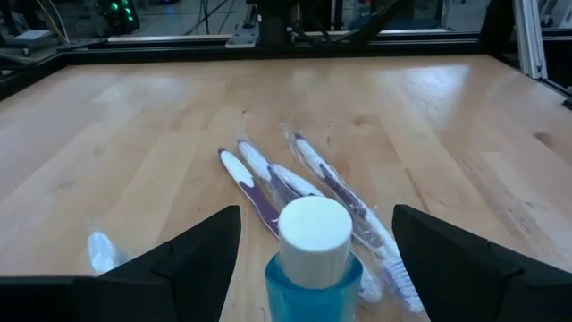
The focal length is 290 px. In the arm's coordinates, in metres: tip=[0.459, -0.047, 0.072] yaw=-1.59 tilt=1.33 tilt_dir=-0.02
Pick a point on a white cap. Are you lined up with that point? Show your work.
White cap: at (313, 255)
Spot straight below the gripper: (311, 319)
Error right in the picture ≈ -0.003 m
Error up in the picture ≈ -0.027 m (measured parallel to the ground, though from here the point appears above the landing spot)
Picture right, in the arm's axes = (cos(yaw), sin(yaw)) = (cos(-1.59), sin(-1.59)) = (-0.019, -1.000)
Picture up, in the arm's axes = (-sin(yaw), cos(yaw)) = (1.000, -0.019)
Move = error right · picture right + error up · picture up = -0.003 · (-0.019, -1.000) + (-0.027) · (1.000, -0.019) = (-0.027, 0.004) m
New position = tip + move = (0.459, -0.047) + (-0.027, 0.004) = (0.432, -0.043) m
Distance to move = √((-0.027)² + 0.004²) = 0.027 m
Lined up (within 0.02 m)? 0.027 ≥ 0.02, so no
